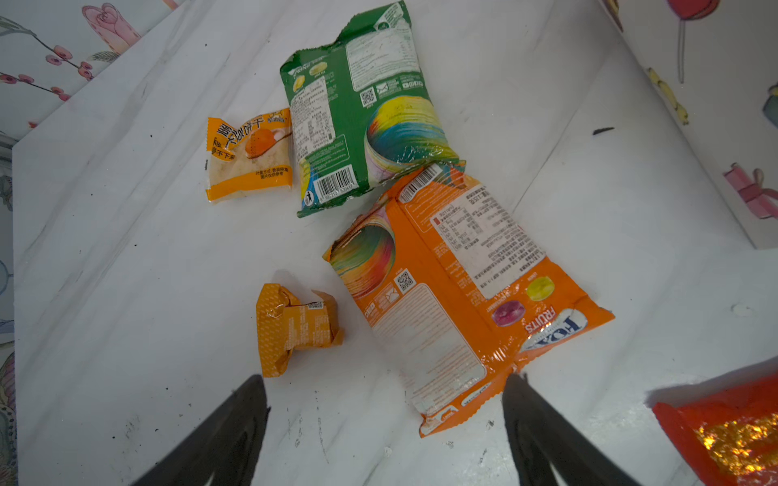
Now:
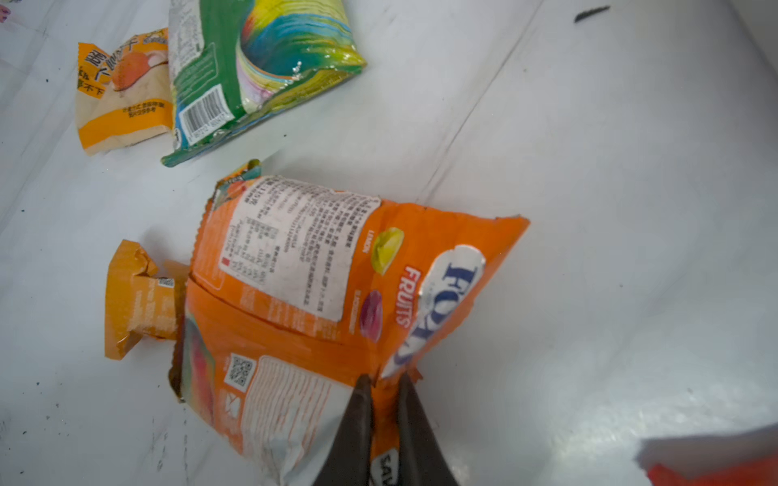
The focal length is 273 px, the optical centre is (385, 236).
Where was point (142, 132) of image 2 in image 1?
[267, 189]
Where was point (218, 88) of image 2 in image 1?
[349, 167]
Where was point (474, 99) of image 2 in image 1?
[530, 180]
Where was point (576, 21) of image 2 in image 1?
[594, 134]
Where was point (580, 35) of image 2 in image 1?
[596, 144]
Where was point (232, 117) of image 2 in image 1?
[357, 186]
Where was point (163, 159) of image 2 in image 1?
[298, 212]
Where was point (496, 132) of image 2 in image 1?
[546, 202]
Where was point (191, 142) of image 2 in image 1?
[321, 201]
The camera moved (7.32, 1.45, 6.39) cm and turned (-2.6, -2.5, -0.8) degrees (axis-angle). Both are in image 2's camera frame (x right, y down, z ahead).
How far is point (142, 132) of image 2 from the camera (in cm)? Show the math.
In image 1: (267, 189)
Lens distortion: small
Without the rotation = (267, 189) rotated by (2.6, 2.5, 0.8) degrees = (281, 176)
Shift in x = 281 − 142 = 139 px
Pixels from centre = 281 − 385 = -104 px
Depth = (focal length × move right − pixels from centre × move ahead) ÷ shift = (273 × 7.32 − (-104) × 6.39) ÷ 139 = (1998.36 − (-664.56)) ÷ 139 = 2662.92 ÷ 139 = 19.2 cm
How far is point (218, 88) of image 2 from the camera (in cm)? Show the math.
In image 1: (349, 167)
Lens distortion: small, but non-square pixels can throw off triangulation
Estimated depth ≈ 14.8 cm
